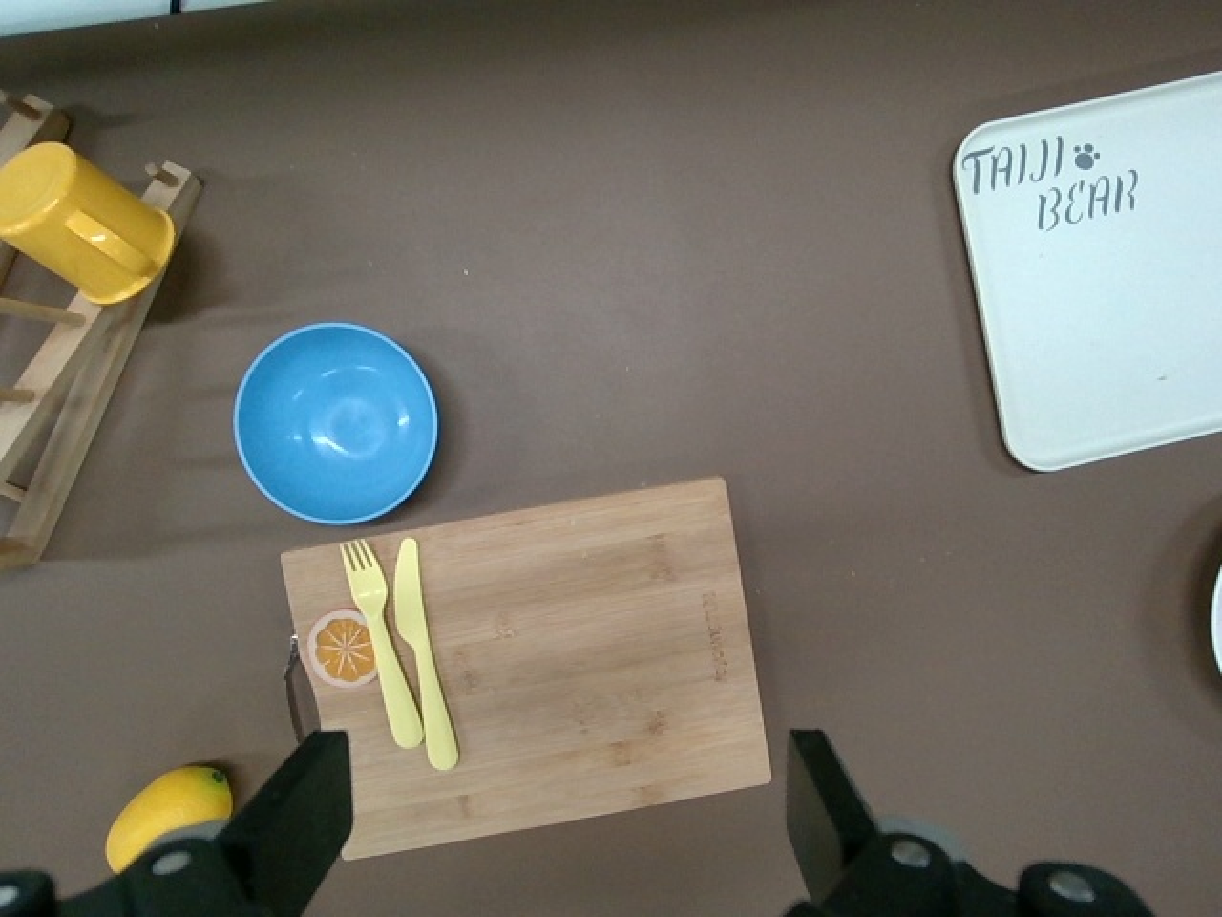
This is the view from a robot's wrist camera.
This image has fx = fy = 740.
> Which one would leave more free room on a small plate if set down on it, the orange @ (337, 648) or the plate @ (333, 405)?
the orange
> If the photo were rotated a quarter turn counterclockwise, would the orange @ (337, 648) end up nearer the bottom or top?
bottom
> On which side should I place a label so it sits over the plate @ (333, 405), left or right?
left
